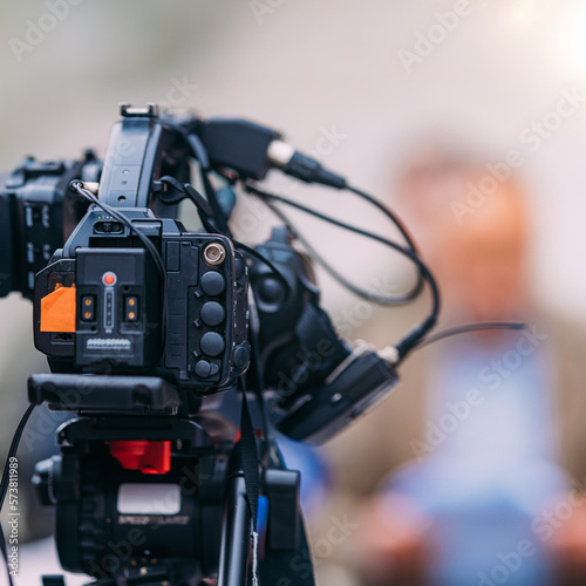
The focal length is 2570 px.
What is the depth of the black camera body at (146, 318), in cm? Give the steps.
Edges: (33, 299), (246, 299)
True size: about 11.5 cm
Size in the image = 246 - 33 = 213 px
Depth = focal length * true size / size in the image = 2570 * 11.5 / 213 = 138.8 cm
